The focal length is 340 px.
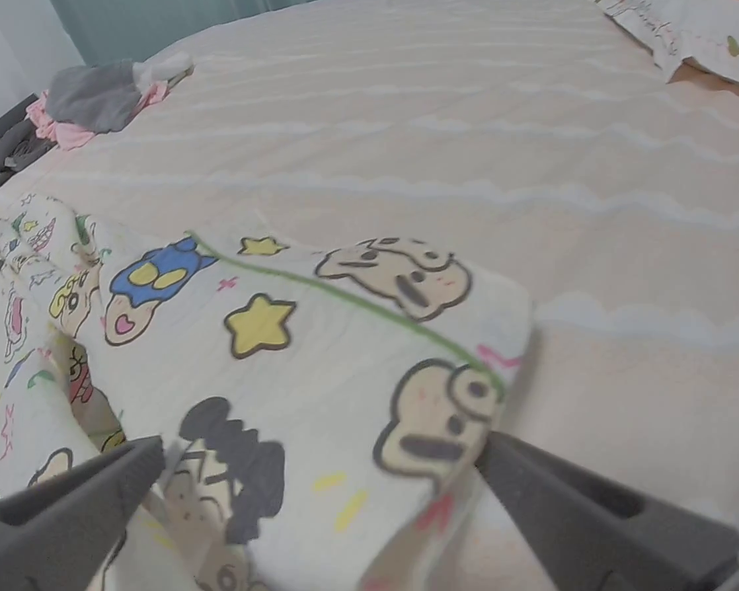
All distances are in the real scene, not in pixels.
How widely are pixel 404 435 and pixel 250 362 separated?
49mm

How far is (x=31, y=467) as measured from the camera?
7.1 centimetres

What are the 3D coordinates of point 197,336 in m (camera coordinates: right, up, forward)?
(-0.056, -0.014, 0.104)

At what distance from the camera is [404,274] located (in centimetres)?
11.0

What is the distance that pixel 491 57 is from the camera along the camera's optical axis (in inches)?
12.62

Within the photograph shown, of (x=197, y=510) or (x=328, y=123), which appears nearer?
(x=197, y=510)

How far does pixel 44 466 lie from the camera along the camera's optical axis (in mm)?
70

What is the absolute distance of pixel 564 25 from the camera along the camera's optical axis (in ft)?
1.241

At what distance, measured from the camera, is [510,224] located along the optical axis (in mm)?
172

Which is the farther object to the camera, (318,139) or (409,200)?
(318,139)

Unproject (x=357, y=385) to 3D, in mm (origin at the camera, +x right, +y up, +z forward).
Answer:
(-3, -23, 87)

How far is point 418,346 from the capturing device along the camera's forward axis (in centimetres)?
9.2

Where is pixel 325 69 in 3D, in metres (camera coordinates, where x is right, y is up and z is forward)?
(-0.047, 0.284, 0.376)

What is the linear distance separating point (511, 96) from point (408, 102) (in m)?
0.088

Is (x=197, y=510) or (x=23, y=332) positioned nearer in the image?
(x=197, y=510)

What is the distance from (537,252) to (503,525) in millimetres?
117

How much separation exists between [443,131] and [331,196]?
0.101 m

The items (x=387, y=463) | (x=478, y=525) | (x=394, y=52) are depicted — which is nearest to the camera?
(x=387, y=463)

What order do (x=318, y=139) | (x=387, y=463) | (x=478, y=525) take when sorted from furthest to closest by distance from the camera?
1. (x=318, y=139)
2. (x=478, y=525)
3. (x=387, y=463)

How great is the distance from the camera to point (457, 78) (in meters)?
0.292

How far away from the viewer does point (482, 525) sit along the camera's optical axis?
0.099 meters

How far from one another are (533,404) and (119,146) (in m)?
0.536

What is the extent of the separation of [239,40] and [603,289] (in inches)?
37.33
